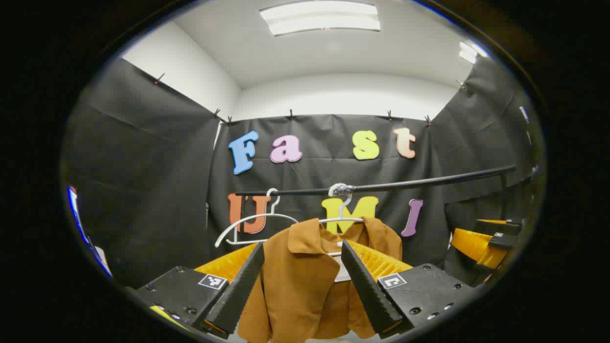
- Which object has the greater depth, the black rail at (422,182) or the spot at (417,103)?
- the spot at (417,103)
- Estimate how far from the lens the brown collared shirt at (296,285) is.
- 23.1 centimetres
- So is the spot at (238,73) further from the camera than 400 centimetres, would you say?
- no
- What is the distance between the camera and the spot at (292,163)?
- 95.3 centimetres
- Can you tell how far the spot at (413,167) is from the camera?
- 80.1 centimetres
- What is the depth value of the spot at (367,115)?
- 97.1 centimetres
